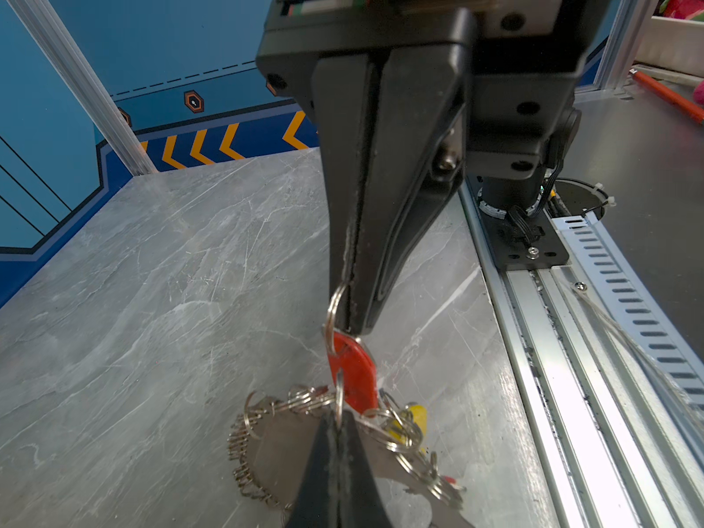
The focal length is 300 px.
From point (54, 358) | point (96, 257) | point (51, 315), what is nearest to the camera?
point (54, 358)

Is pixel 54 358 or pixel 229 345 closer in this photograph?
pixel 229 345

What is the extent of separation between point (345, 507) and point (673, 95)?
70.9 centimetres

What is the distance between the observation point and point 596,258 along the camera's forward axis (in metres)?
0.321

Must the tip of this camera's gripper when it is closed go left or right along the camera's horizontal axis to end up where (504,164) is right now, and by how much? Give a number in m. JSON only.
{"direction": "right", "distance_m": 0.065}

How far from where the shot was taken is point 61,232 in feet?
1.846

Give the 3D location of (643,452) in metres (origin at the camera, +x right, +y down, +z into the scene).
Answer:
(0.197, 0.120, 0.214)

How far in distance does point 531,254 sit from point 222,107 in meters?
0.650

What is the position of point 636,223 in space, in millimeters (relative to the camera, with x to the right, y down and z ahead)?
(312, -42, 341)

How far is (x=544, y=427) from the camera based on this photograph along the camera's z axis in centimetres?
23.3

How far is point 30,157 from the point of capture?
1.692 ft

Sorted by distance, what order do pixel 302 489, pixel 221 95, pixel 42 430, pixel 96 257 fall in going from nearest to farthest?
pixel 302 489 < pixel 42 430 < pixel 96 257 < pixel 221 95

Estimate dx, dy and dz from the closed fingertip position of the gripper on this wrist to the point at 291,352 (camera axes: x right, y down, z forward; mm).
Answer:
(-58, 35, 209)

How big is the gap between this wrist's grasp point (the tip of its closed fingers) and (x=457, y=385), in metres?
0.195

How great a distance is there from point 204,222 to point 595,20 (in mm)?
522

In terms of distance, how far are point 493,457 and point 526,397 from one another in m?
0.055

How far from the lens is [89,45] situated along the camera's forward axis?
22.30 inches

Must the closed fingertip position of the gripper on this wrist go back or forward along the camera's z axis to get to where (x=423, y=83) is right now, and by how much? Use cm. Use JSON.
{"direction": "back", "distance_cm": 1.7}

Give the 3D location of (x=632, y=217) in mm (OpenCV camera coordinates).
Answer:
(314, -50, 348)

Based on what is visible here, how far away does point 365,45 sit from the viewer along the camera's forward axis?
8.3cm

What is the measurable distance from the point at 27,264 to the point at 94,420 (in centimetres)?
42.0

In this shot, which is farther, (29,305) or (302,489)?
(29,305)

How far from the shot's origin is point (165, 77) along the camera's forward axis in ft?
1.969

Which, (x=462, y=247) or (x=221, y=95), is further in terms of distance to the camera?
(x=221, y=95)

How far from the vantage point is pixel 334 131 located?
0.291 ft

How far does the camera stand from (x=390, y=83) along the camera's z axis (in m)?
0.080

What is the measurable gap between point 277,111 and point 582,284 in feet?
1.995
